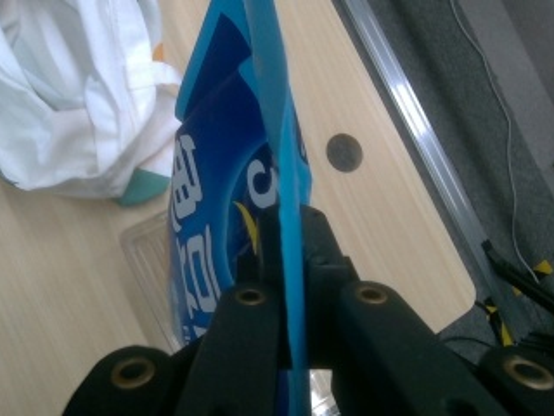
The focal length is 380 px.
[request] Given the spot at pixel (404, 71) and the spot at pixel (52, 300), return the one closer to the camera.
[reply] spot at pixel (52, 300)
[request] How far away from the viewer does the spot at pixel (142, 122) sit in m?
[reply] 0.336
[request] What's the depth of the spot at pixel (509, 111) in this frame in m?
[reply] 1.460
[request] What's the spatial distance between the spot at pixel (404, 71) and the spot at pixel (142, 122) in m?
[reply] 1.212
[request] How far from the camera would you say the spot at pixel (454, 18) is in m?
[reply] 1.441
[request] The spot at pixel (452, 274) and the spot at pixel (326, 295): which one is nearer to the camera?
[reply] spot at pixel (326, 295)
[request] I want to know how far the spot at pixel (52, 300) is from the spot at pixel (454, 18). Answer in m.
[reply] 1.610
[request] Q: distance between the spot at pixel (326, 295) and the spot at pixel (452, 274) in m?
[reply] 0.472
